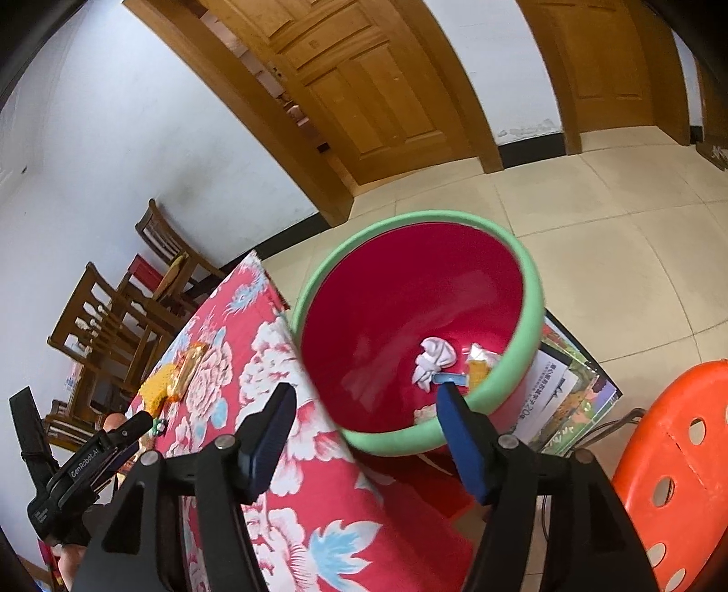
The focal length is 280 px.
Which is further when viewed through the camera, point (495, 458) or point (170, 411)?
point (170, 411)

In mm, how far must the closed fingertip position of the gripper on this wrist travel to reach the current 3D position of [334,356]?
207

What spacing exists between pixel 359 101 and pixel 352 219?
2.236 ft

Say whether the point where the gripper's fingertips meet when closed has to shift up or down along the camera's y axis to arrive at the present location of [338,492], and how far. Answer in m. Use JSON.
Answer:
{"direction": "down", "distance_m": 0.072}

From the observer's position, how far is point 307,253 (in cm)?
154.6

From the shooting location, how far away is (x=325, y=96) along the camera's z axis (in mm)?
1157

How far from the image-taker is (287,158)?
1178 mm

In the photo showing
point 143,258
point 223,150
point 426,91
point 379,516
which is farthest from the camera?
point 143,258

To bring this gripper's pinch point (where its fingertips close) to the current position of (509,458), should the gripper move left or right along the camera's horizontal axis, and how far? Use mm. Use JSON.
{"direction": "right", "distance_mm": 41}

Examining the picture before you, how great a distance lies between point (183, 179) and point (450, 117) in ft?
5.079

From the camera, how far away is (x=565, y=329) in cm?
37.8

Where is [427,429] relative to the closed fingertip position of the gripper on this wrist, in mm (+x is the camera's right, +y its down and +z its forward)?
(36, 31, 26)

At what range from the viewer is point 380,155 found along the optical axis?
1.418 meters

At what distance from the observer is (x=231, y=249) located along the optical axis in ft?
5.865

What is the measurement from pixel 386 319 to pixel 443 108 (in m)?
1.262

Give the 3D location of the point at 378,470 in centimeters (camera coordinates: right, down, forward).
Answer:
(1.2, 13.4, 21.8)

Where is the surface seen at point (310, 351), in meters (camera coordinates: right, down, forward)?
(-0.059, 0.038, 0.296)

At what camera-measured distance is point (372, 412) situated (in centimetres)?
36.7

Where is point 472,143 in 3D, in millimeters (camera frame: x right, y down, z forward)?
(513, -827, 1074)

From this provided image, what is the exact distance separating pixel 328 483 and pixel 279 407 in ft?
0.319

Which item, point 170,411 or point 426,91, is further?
point 426,91

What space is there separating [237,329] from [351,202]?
4.748 ft

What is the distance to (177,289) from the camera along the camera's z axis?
149.0 cm

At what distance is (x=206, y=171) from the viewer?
1.254 m

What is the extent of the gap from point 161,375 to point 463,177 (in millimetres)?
1394

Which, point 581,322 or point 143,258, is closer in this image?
point 581,322

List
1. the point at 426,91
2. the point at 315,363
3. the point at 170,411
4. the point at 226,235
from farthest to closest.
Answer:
the point at 226,235
the point at 426,91
the point at 170,411
the point at 315,363
